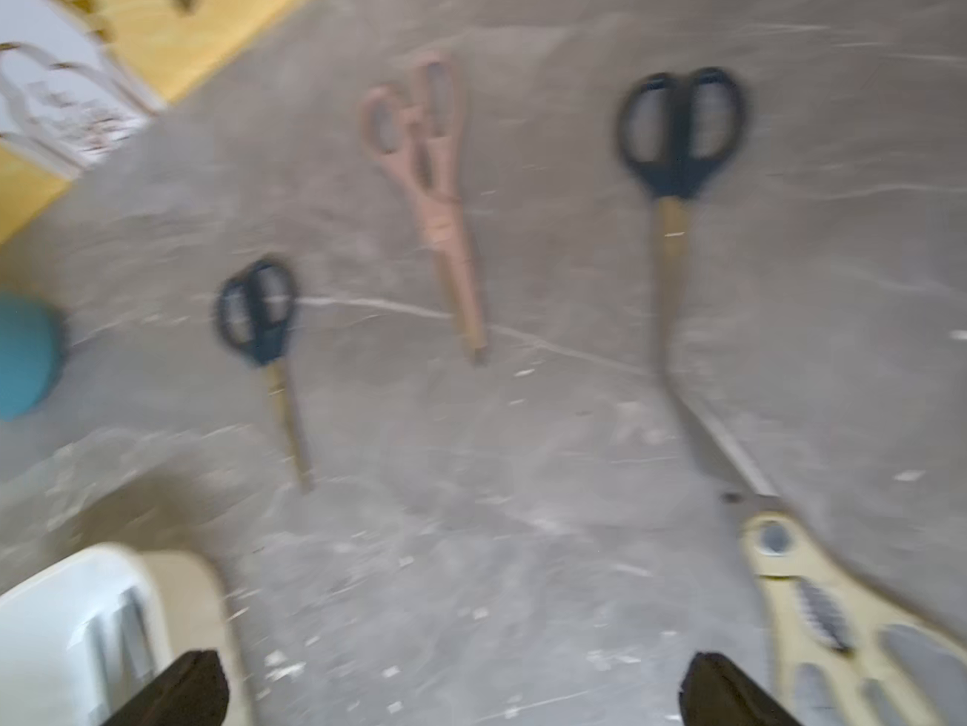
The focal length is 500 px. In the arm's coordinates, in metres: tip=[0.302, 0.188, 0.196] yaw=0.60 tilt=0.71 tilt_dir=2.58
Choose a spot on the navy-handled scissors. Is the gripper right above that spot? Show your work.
Navy-handled scissors: at (257, 297)
Spot straight below the gripper: (558, 556)
Offset right in the image: about -0.208 m
Offset up in the image: about 0.159 m
Image right, in the arm's axes = (cos(yaw), sin(yaw)) = (cos(0.60), sin(0.60)) = (0.825, 0.565)
Image up, in the arm's axes = (-sin(yaw), cos(yaw)) = (-0.565, 0.825)
Move = offset right * image right + offset up * image up = -0.208 * (0.825, 0.565) + 0.159 * (-0.565, 0.825) = (-0.261, 0.014) m
Goal = tip + move = (0.302, 0.188) + (-0.261, 0.014) = (0.041, 0.202) m
Length of the move = sqrt((-0.261)^2 + 0.014^2) = 0.261 m
Lined up (within 0.02 m)? 0.261 >= 0.02, so no
